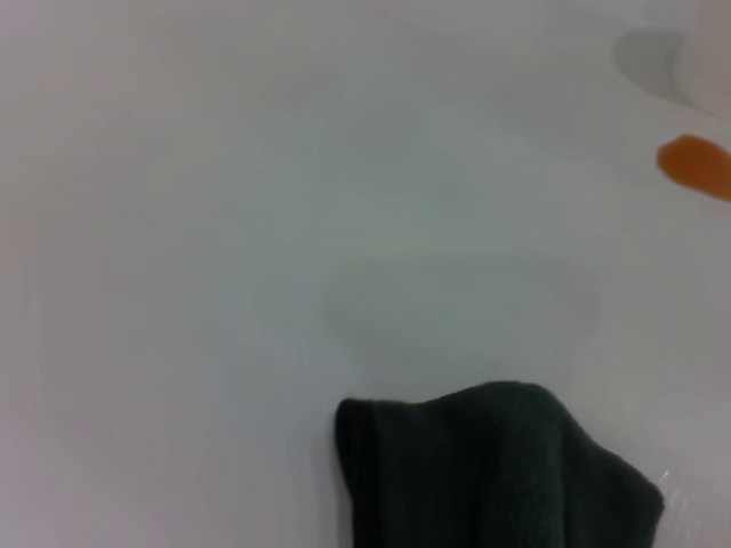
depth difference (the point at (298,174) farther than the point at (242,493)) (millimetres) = 86
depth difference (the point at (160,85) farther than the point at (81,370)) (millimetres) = 93
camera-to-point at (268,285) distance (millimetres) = 258
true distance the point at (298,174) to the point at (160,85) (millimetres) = 84
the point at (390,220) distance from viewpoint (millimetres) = 285
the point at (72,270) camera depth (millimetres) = 254
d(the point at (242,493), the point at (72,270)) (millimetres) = 106
